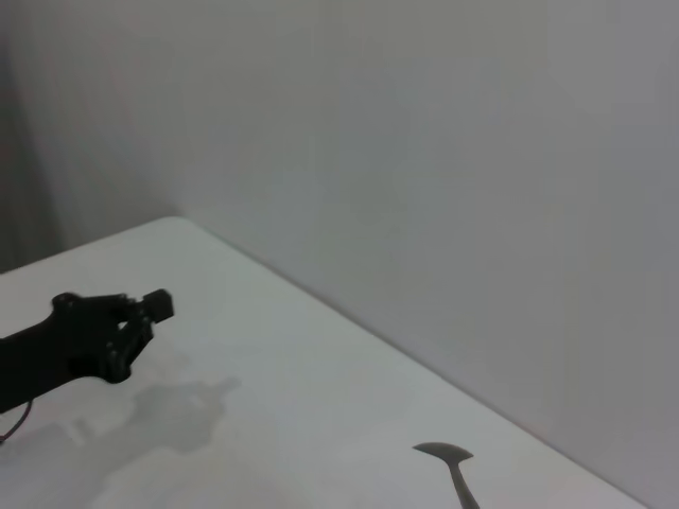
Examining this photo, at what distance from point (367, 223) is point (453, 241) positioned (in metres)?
0.107

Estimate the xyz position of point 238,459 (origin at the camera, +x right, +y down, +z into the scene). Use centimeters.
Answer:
(-8.6, 16.2, 51.2)

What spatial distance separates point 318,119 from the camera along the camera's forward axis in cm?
57.7

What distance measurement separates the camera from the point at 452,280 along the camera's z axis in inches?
20.45

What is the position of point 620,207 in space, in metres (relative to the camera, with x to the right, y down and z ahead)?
(0.163, -0.029, 0.385)

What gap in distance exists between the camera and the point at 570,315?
450 millimetres

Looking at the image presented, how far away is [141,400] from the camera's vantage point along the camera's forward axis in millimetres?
565

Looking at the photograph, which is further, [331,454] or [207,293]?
[207,293]

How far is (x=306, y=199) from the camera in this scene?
0.641m

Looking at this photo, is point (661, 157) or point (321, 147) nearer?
point (661, 157)

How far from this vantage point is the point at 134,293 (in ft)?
2.303

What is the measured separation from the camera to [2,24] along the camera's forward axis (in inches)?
41.80

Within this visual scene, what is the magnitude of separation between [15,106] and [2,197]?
0.348 m

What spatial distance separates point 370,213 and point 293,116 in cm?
12.1

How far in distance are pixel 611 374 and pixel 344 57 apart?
316 millimetres

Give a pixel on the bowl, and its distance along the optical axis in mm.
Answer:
(446, 457), 520 mm

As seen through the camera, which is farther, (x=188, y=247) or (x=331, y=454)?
(x=188, y=247)

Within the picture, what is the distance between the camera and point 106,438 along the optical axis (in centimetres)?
52.8
